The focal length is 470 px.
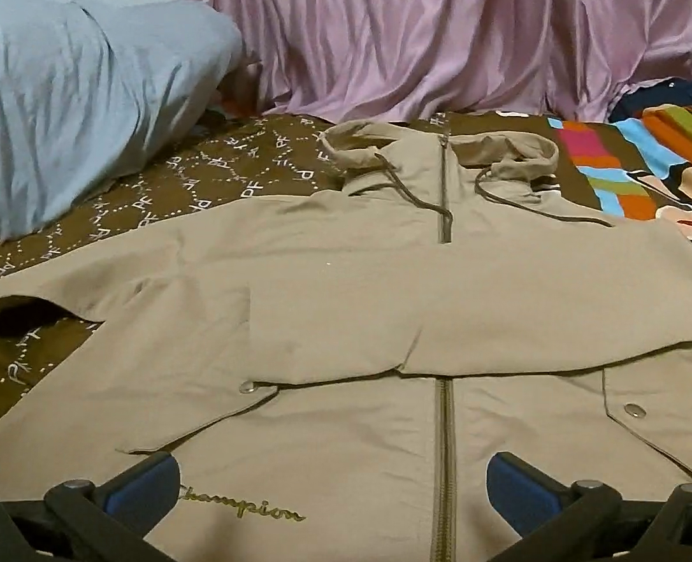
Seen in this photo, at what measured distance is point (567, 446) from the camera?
0.226 m

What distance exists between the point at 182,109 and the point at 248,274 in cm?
54.8

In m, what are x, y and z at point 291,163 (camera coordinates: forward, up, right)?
(0.702, 0.178, -0.081)

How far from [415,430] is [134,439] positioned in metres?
0.160

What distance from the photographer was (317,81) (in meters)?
1.140

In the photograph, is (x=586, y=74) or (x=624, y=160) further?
(x=586, y=74)

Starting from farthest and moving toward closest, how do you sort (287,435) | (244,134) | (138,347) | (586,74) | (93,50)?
(586,74) > (244,134) > (93,50) > (138,347) > (287,435)

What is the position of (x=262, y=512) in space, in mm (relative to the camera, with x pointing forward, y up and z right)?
(193, -103, -38)

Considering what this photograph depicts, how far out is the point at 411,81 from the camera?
93.6cm

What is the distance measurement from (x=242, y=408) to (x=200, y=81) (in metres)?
0.761

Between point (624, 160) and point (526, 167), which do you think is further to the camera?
point (624, 160)

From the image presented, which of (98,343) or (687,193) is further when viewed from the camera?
(687,193)

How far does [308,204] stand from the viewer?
1.790ft

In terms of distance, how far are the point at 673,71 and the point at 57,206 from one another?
1.488m

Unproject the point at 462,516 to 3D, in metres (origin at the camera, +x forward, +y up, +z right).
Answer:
(0.188, -0.103, 0.053)

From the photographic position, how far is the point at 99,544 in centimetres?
5.9

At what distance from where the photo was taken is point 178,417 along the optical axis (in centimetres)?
26.0

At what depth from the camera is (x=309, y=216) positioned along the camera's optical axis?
520mm

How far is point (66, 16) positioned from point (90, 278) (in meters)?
0.680

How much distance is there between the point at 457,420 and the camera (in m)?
0.256

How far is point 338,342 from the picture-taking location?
0.326 m

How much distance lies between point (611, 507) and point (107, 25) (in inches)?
40.33

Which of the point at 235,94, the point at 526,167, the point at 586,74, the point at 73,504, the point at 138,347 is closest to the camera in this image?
the point at 73,504
